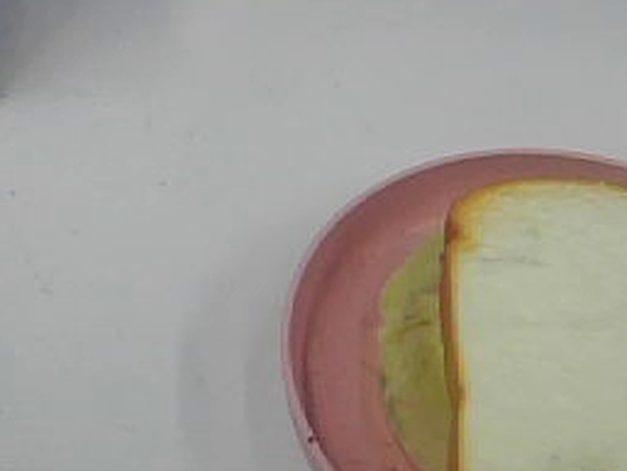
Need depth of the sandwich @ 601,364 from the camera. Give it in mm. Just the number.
389
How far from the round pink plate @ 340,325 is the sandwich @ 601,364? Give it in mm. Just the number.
98
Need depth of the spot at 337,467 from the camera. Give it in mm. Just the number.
402
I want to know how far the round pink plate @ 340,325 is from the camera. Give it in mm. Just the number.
441
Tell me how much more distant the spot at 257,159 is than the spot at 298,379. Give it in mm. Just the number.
103
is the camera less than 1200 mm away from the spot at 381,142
Yes
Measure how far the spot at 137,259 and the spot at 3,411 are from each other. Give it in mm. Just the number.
83
